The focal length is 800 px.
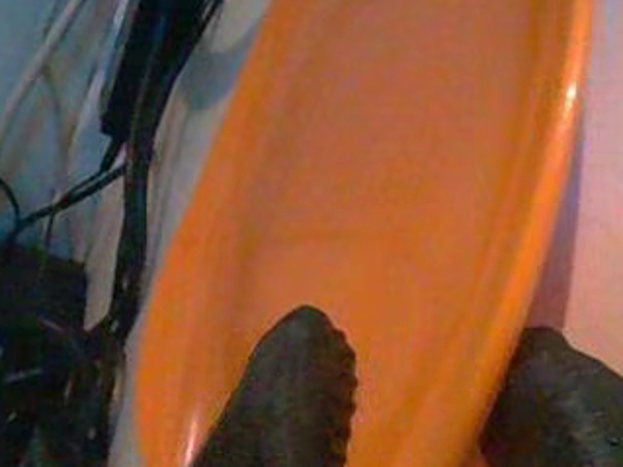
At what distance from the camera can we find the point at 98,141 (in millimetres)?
535

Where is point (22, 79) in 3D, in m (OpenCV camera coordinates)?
(-0.181, -0.095, 0.512)

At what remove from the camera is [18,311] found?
0.521 metres

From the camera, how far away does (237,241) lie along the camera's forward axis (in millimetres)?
275

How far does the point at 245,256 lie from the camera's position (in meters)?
0.266

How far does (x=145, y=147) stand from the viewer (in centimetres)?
42.0

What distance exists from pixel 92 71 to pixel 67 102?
2.9cm

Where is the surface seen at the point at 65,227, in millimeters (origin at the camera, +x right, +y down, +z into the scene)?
(-173, -3, 566)

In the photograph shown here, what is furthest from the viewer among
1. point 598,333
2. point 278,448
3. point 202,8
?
point 202,8

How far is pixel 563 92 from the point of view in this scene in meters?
0.101

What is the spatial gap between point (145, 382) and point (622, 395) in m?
0.246

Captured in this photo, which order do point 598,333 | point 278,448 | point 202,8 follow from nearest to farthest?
point 278,448, point 598,333, point 202,8

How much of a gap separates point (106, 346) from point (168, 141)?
0.117 metres

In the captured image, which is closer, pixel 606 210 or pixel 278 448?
pixel 278 448

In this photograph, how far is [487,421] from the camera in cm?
9.1

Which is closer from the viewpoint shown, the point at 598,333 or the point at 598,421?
the point at 598,421

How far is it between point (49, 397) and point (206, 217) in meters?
0.192

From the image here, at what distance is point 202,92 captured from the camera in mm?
402

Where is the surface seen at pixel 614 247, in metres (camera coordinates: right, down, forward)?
(0.047, 0.002, 0.120)

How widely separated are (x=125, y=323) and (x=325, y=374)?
1.149 ft

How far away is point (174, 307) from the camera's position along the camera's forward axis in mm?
301
